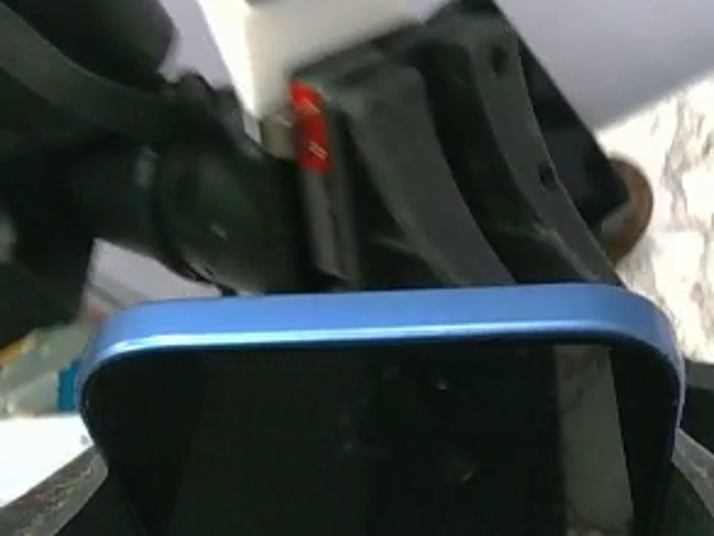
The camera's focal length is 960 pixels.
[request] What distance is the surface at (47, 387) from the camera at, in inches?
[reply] ~31.4 in.
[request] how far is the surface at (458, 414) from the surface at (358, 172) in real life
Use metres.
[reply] ~0.112 m.
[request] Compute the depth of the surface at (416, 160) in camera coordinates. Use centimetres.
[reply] ~21.6 cm.
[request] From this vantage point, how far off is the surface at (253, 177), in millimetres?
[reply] ~243 mm.
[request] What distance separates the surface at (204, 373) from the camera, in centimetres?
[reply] ~11.1 cm.
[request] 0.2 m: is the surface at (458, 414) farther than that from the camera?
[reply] No.
